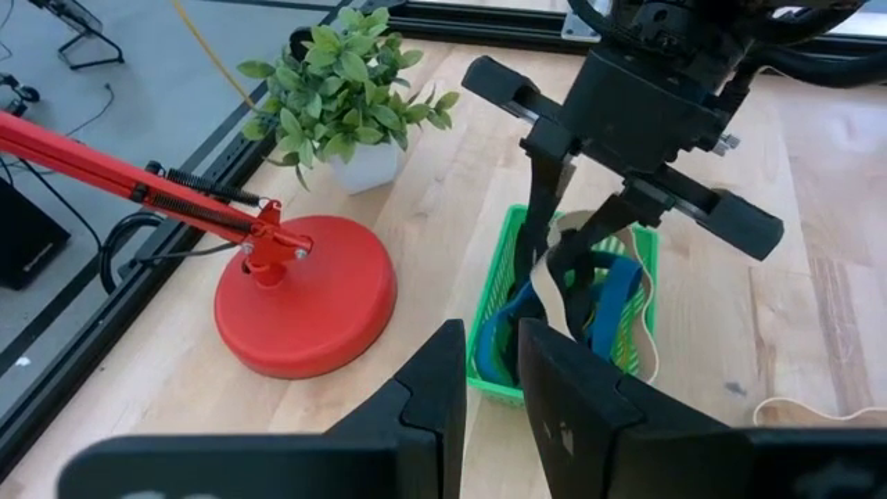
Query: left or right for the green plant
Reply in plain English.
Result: The lateral correction needed for the green plant is to the left.
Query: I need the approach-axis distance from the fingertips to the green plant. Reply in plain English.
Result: Along the gripper's pointing direction, the green plant lies ahead of the fingertips by 265 millimeters.
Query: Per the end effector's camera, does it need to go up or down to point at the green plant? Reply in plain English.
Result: The gripper, to aim squarely at the green plant, must move in the image up.
